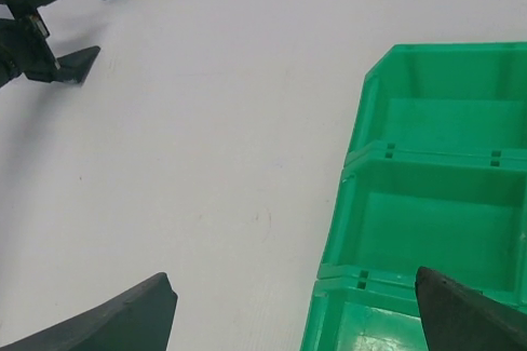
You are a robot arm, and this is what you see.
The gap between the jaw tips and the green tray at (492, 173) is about 269 millimetres.
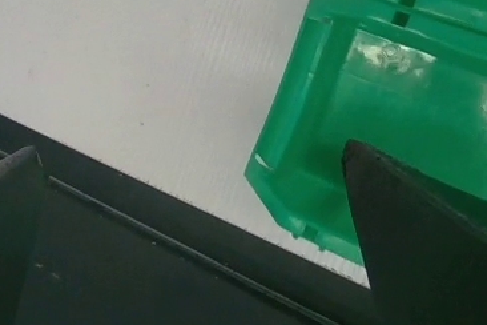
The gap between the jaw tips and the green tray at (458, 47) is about 145 millimetres.
